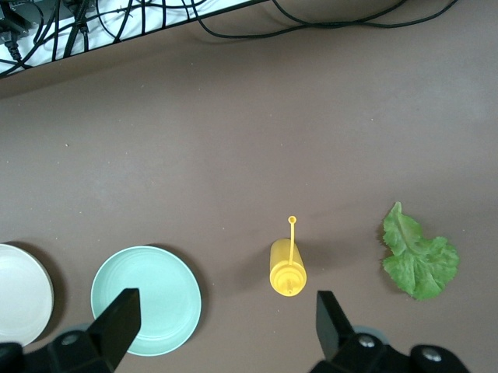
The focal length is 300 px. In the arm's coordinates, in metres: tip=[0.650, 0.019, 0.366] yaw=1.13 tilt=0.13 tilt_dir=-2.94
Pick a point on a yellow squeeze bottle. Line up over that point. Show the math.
Yellow squeeze bottle: at (288, 272)
Where the gripper would land: (259, 218)
Offset right in the picture ≈ 0.042 m
Offset up in the picture ≈ -0.052 m
Picture right, in the arm's axes = (cos(yaw), sin(yaw)) = (cos(1.13), sin(1.13)) = (0.427, 0.904)
Picture up, in the arm's axes = (-sin(yaw), cos(yaw)) = (-0.904, 0.427)
Move = offset right · picture right + offset up · picture up = 0.042 · (0.427, 0.904) + (-0.052) · (-0.904, 0.427) = (0.065, 0.016) m
Goal = tip + move = (0.650, 0.019) + (0.065, 0.016) = (0.715, 0.035) m
Length of the move = √(0.065² + 0.016²) = 0.067 m
Lined up to begin with (within 0.02 m)? 0.067 ≥ 0.02, so no
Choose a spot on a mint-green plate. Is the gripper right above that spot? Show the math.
Mint-green plate: at (170, 293)
Where the gripper would land: (259, 218)
Offset right in the picture ≈ -0.164 m
Offset up in the picture ≈ -0.135 m
Picture right, in the arm's axes = (cos(yaw), sin(yaw)) = (cos(1.13), sin(1.13)) = (0.427, 0.904)
Picture up, in the arm's axes = (-sin(yaw), cos(yaw)) = (-0.904, 0.427)
Move = offset right · picture right + offset up · picture up = -0.164 · (0.427, 0.904) + (-0.135) · (-0.904, 0.427) = (0.052, -0.206) m
Goal = tip + move = (0.650, 0.019) + (0.052, -0.206) = (0.702, -0.187) m
Length of the move = √(0.052² + (-0.206)²) = 0.212 m
Lined up (within 0.02 m)? 0.212 ≥ 0.02, so no
